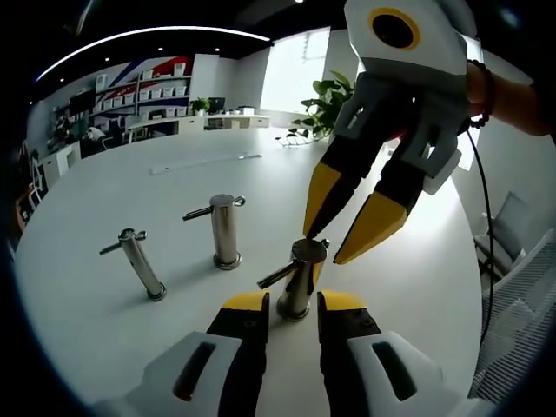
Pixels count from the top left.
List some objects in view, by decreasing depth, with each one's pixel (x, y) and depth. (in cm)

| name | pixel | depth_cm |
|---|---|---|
| computer monitor | [217, 104] | 304.7 |
| green potted plant | [201, 105] | 254.2 |
| white desk | [186, 124] | 222.0 |
| green potted plant | [322, 112] | 67.6 |
| metal cylinder pin | [221, 208] | 12.4 |
| metal cylinder pin | [307, 256] | 9.8 |

